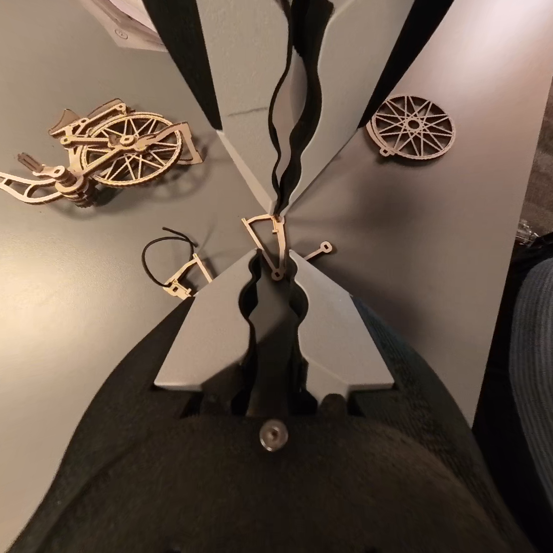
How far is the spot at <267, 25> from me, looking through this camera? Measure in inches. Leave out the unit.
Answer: 2.6
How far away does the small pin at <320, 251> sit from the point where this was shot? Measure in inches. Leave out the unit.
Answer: 6.0
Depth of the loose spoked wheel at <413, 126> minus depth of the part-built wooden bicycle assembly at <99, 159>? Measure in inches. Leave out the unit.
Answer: 1.6
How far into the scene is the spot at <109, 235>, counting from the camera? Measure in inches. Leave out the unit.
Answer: 6.1
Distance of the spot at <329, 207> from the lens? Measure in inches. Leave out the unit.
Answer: 6.5
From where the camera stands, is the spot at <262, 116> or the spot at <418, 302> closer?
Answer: spot at <262, 116>
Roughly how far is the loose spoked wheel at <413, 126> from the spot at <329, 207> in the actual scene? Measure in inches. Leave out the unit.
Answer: 4.1
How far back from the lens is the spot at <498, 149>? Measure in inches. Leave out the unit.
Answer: 7.2
